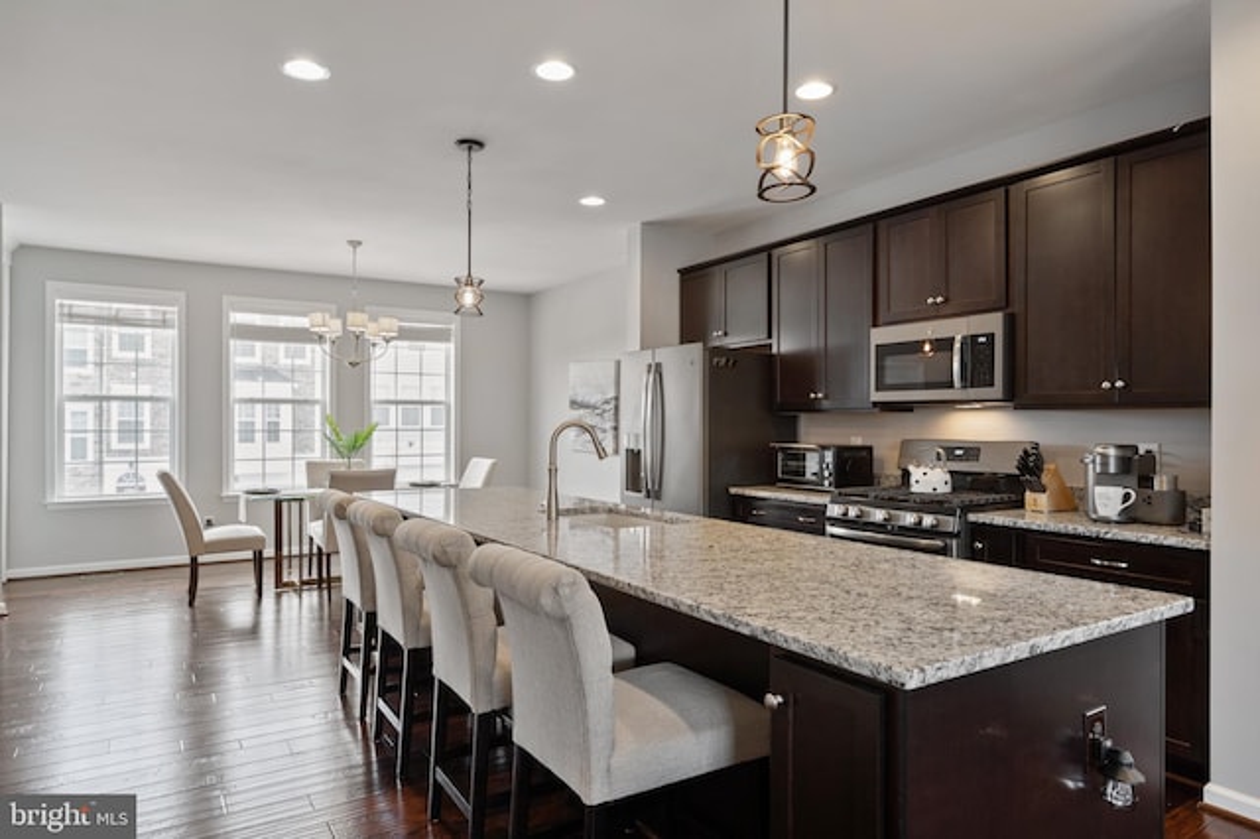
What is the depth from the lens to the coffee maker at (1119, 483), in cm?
312.9
